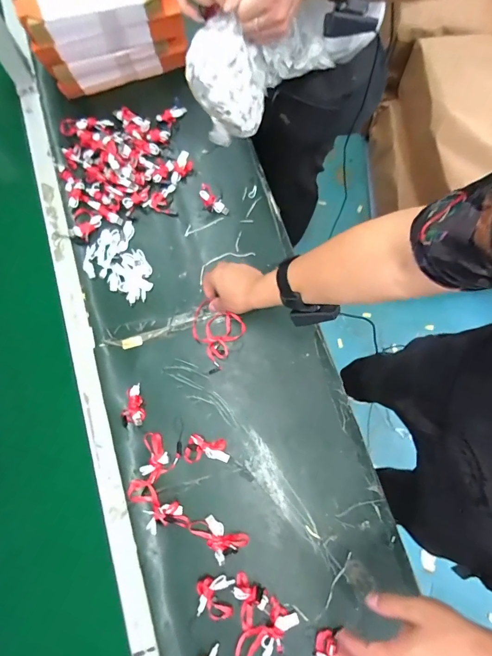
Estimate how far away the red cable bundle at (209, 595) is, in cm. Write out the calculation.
Endpoints: (218, 576), (218, 621)
Physical size ≈ 6.9 cm
Size in the image = 621 − 576 = 45 px
Focal length ≈ 360 px
Depth = focal length × physical size ÷ size in the image = 360 × 6.9 ÷ 45 = 55.2 cm
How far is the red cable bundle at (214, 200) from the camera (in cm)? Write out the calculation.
Endpoints: (201, 185), (227, 215)
Physical size ≈ 7.8 cm
Size in the image = √((227 − 201)² + (215 − 185)²) = 40 px
Depth = focal length × physical size ÷ size in the image = 360 × 7.8 ÷ 40 = 70.2 cm
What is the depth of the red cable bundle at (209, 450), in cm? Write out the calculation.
Endpoints: (183, 455), (229, 455)
Physical size ≈ 7.7 cm
Size in the image = 229 − 183 = 46 px
Depth = focal length × physical size ÷ size in the image = 360 × 7.7 ÷ 46 = 60.3 cm
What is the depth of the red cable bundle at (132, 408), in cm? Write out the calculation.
Endpoints: (132, 386), (140, 426)
Physical size ≈ 7.0 cm
Size in the image = √((140 − 132)² + (426 − 386)²) = 41 px
Depth = focal length × physical size ÷ size in the image = 360 × 7.0 ÷ 41 = 61.5 cm
